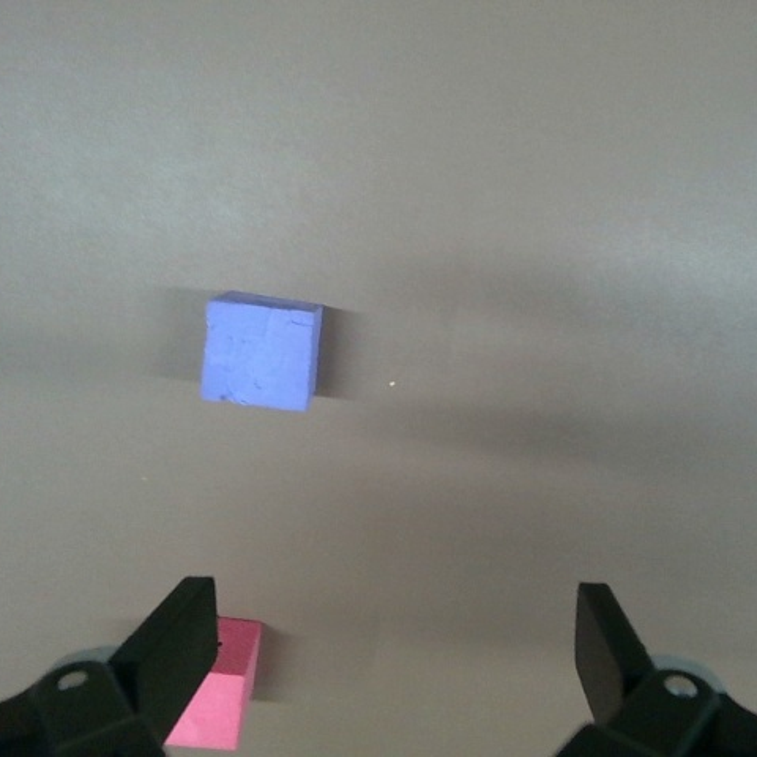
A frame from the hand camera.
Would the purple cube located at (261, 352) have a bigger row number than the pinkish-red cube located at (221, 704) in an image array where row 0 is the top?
No.
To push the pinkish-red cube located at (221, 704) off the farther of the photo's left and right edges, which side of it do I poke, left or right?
Left.
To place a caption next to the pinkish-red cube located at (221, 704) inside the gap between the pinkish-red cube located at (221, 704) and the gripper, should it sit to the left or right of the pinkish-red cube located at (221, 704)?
Right.
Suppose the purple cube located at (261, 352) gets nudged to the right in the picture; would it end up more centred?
Yes.
